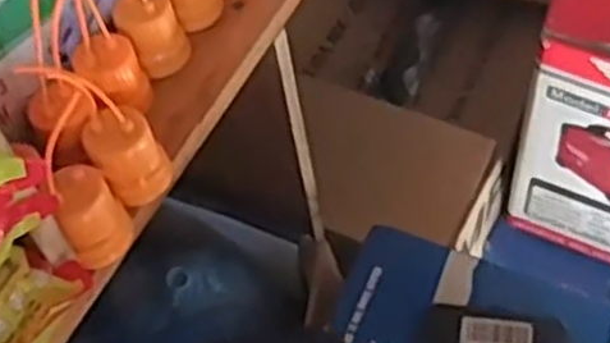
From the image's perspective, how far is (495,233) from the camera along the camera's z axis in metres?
0.92

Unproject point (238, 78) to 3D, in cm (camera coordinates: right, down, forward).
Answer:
(-4.4, -6.1, 61.9)

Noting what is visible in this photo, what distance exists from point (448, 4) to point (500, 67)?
123 mm

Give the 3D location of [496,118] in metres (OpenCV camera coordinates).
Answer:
(0.196, -0.054, 0.946)

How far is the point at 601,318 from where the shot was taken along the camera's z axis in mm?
683

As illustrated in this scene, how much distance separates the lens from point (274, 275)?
0.84 metres

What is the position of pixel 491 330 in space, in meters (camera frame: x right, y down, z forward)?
(0.131, 0.112, 0.657)

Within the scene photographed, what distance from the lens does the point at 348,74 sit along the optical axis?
103.8 cm

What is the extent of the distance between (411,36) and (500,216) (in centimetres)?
26.2

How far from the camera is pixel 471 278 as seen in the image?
70.4cm

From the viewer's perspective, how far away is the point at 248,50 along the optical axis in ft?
2.08

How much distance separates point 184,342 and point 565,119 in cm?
36.6

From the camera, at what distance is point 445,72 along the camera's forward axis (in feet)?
3.33

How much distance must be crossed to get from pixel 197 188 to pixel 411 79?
13.23 inches

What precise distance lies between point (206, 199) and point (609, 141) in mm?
347

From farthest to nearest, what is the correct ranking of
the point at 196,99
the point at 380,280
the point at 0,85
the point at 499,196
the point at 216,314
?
the point at 499,196 > the point at 216,314 > the point at 380,280 > the point at 196,99 > the point at 0,85

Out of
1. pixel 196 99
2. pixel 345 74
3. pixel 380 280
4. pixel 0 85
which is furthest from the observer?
pixel 345 74

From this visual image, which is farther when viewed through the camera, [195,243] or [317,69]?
[317,69]

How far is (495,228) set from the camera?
91.9cm

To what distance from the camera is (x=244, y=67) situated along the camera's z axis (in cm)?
62.7

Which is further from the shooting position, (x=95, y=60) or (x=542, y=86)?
(x=542, y=86)

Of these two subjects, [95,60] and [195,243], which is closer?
[95,60]

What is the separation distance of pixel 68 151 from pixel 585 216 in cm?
51.4
